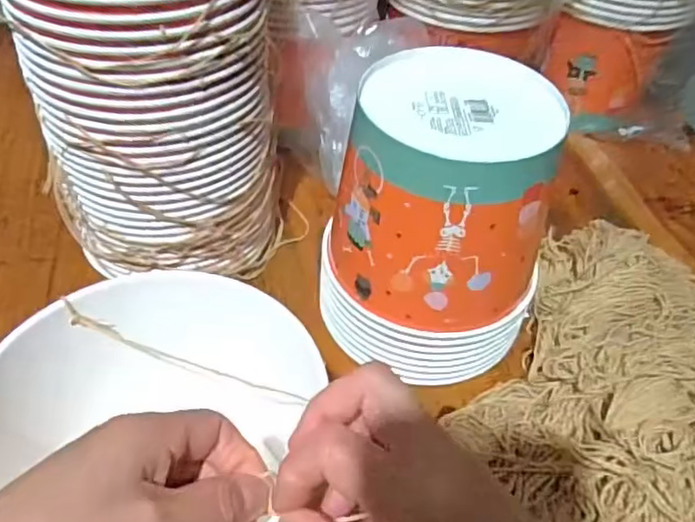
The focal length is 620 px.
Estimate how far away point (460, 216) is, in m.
0.366
